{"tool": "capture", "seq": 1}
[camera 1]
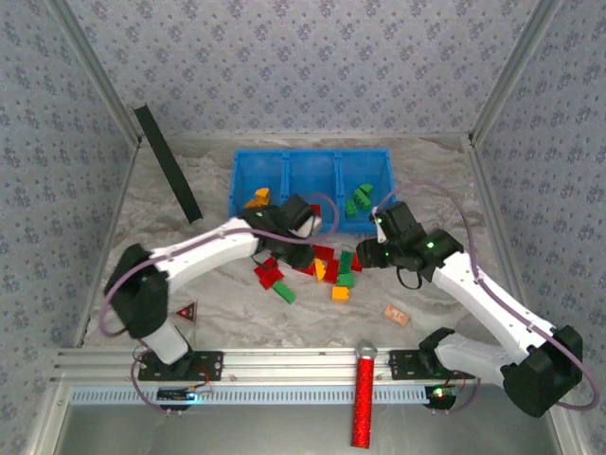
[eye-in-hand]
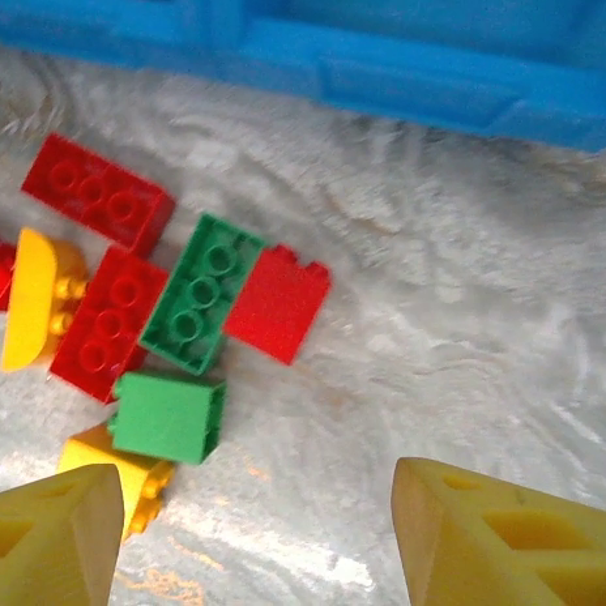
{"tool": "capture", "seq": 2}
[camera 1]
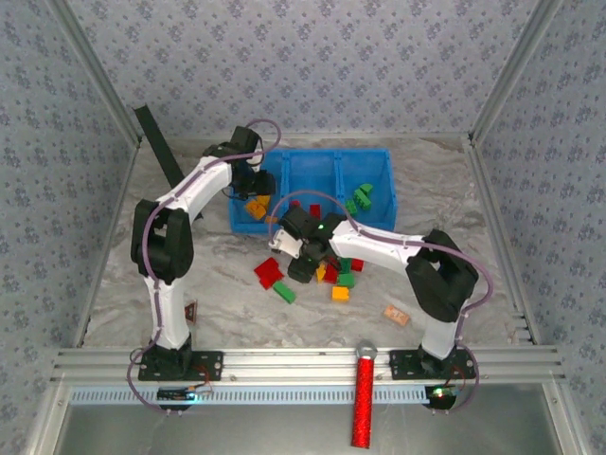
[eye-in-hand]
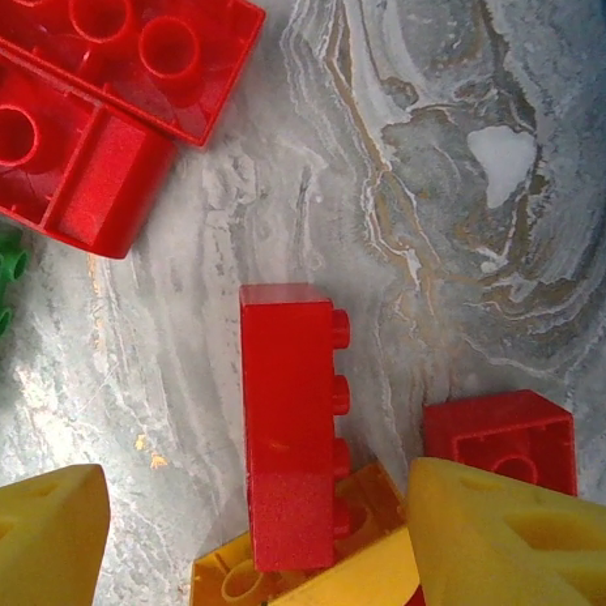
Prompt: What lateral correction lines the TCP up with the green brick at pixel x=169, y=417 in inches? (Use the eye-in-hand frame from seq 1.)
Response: 1.4 in to the left, more or less.

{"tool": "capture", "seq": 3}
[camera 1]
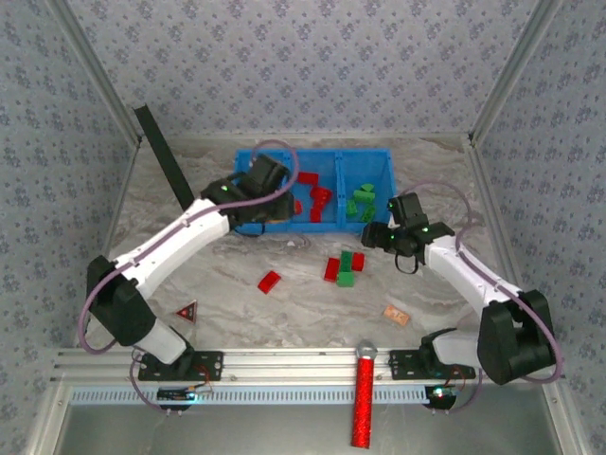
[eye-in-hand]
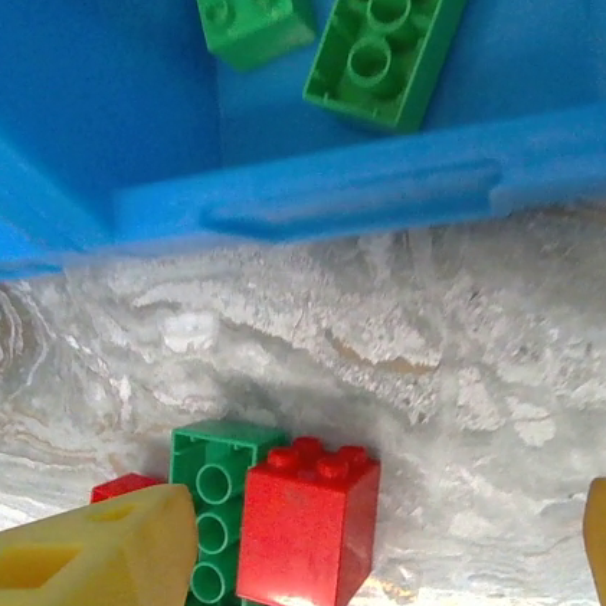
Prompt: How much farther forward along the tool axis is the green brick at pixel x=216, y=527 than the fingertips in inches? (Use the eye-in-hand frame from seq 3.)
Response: 2.5 in from the fingertips.

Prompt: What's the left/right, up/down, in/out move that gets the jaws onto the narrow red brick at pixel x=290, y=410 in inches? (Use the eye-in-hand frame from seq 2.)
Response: Shift 0.3 in to the right, 0.0 in up and 0.9 in forward.

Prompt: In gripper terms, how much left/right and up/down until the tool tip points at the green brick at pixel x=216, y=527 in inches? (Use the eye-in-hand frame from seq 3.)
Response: Shift it 2.2 in to the left and 2.9 in down.

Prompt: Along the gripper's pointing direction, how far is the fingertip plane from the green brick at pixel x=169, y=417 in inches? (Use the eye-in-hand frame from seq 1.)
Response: About 3.8 in along the axis.

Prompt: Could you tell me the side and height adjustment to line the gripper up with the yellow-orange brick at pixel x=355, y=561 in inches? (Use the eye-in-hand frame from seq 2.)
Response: Approximately 0.9 in to the right and 1.4 in down.

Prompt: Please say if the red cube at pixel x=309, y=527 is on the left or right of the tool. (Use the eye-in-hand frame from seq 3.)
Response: I'd say left.

